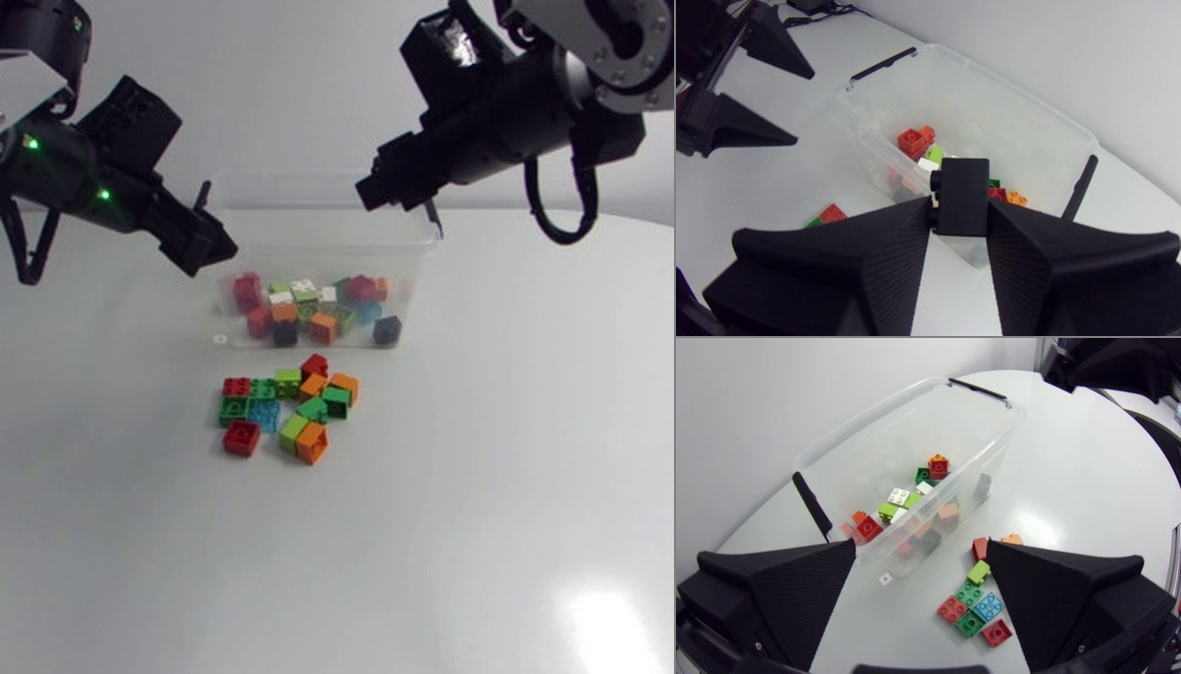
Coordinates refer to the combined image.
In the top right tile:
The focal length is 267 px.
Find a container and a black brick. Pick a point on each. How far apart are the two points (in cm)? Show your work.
Container: pixel (983, 81), depth ≈ 35.8 cm
Black brick: pixel (962, 185), depth ≈ 10.0 cm
Offset in the image plane ≈ 9.6 cm
Depth offset = 35.8 - 10.0 = 25.8 cm
Distance = √(offset in the image plane² + depth offset²) = √(9.6² + 25.8²) = 27.5 cm
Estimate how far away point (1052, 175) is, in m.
0.358
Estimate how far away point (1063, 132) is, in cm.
32.0
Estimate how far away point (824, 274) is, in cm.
3.7
